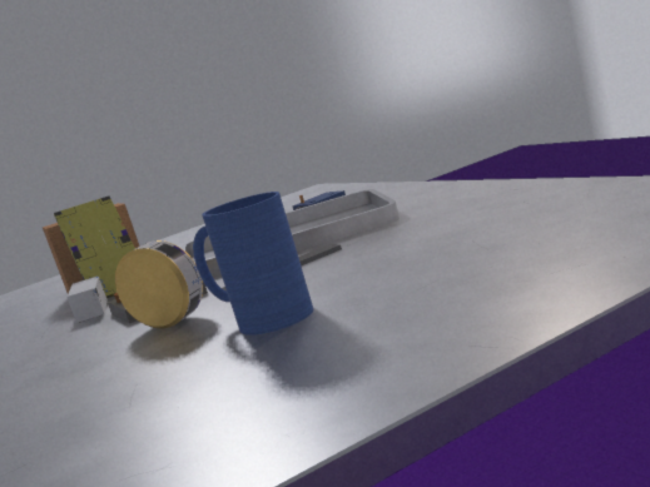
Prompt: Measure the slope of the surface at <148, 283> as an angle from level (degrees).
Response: 90

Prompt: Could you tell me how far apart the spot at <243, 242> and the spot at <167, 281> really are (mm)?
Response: 142

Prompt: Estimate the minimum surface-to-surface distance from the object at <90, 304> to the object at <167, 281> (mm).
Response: 122

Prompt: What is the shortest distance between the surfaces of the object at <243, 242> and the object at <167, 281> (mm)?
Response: 30

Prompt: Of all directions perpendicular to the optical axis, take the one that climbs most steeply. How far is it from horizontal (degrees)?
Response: 79

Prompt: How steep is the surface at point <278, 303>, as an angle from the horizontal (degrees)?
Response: 90

